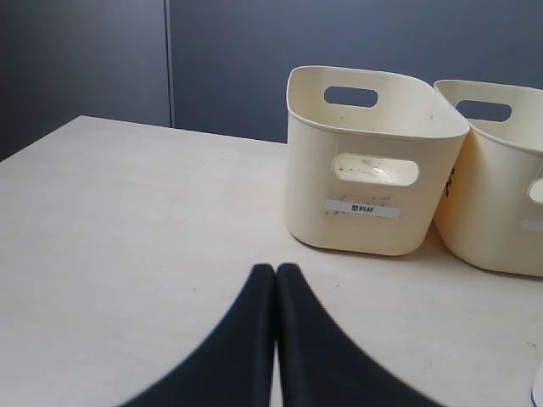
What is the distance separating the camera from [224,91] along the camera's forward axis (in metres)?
1.062

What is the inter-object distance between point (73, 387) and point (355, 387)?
1.011 feet

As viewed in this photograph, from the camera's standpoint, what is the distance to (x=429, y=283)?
441 mm

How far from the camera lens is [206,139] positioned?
0.718 m

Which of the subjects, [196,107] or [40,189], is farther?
[196,107]

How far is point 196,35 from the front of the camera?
1009mm

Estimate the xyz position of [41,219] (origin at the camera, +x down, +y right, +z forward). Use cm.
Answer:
(3.9, -25.9, 47.9)

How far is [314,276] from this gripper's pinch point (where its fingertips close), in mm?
326

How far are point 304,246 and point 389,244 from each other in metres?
0.094

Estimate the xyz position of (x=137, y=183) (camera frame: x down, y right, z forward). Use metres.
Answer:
(-0.002, -0.181, 0.571)

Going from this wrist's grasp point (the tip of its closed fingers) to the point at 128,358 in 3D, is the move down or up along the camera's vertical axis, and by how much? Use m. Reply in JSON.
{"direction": "down", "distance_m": 0.104}

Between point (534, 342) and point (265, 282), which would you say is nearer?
point (265, 282)

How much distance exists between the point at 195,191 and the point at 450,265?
0.328 metres

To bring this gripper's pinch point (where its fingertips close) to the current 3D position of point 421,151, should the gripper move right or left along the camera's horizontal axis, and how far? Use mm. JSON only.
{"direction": "right", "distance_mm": 144}

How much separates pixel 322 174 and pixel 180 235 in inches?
6.97

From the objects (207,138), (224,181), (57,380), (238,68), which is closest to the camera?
(57,380)

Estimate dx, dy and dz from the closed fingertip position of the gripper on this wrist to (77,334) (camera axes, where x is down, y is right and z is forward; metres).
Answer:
(0.090, -0.158, 0.224)

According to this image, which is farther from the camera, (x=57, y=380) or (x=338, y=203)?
(x=338, y=203)

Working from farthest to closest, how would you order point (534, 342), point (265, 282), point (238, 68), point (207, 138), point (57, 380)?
point (238, 68) → point (207, 138) → point (534, 342) → point (57, 380) → point (265, 282)

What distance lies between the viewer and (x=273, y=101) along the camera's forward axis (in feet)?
3.481

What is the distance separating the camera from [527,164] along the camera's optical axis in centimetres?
40.0

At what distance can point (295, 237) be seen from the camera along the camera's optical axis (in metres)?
0.491

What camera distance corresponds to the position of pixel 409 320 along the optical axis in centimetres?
39.1

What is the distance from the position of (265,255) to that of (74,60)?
2.708 feet

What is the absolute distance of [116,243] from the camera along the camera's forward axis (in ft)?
1.482

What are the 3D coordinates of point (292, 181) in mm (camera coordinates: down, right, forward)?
(-4, 25, 460)

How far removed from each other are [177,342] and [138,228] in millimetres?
173
